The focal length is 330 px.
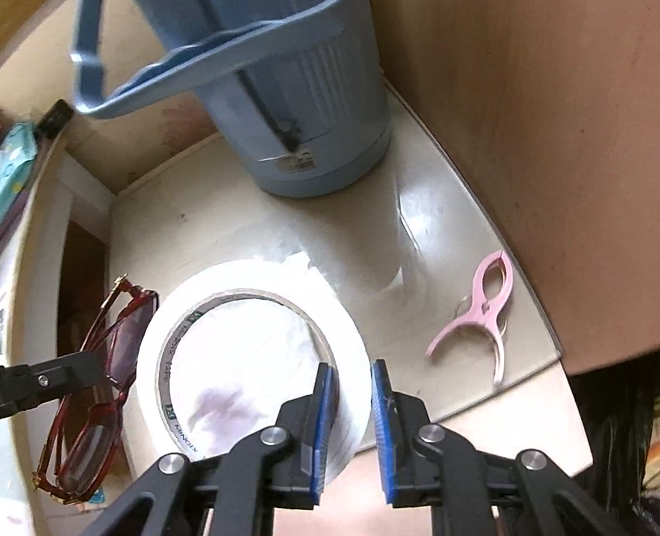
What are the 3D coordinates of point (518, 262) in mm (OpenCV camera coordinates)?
(149, -7, 234)

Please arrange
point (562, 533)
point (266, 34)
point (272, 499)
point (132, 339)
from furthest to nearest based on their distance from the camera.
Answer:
point (132, 339)
point (266, 34)
point (272, 499)
point (562, 533)

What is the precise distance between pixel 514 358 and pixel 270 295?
184 mm

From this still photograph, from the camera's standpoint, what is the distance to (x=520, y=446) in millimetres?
187

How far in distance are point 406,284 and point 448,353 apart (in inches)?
2.43

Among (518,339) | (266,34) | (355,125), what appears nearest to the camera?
(266,34)

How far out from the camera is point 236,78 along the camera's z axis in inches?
5.33

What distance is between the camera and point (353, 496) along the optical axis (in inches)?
7.91

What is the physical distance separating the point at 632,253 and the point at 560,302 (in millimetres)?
90

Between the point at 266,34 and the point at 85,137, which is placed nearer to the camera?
the point at 266,34

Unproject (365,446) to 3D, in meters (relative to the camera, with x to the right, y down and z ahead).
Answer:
(0.024, 0.127, 0.211)

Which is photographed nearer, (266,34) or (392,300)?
(266,34)

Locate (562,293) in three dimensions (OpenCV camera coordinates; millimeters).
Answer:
(157, 15, 184)

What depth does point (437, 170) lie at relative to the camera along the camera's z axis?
0.28m

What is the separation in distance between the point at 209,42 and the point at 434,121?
0.806ft

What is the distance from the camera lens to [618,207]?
0.359ft

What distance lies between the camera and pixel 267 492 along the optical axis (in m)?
0.06

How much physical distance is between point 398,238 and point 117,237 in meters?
0.34

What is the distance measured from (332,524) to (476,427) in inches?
5.22

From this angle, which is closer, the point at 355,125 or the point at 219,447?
the point at 219,447

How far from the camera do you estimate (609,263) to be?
128mm

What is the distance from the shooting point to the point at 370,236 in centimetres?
27.3

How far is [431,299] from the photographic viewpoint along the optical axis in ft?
0.79
